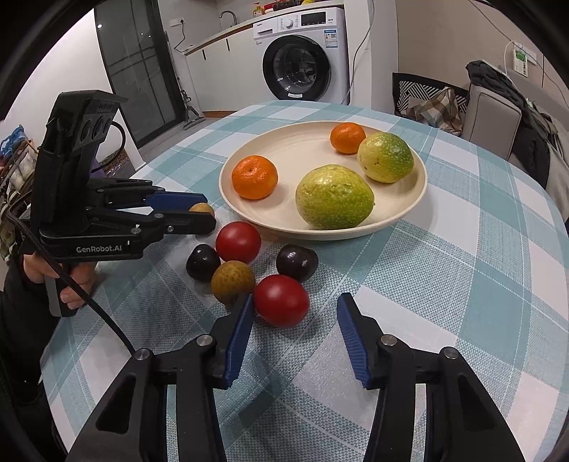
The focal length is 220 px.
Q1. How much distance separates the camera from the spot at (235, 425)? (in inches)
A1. 3.5

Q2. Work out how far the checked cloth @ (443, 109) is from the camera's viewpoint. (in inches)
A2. 35.3

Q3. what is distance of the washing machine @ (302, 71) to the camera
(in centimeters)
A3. 112.8

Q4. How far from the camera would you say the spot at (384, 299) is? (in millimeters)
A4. 127

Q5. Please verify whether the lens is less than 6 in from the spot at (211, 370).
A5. Yes.

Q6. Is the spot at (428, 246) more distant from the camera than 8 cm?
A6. Yes.

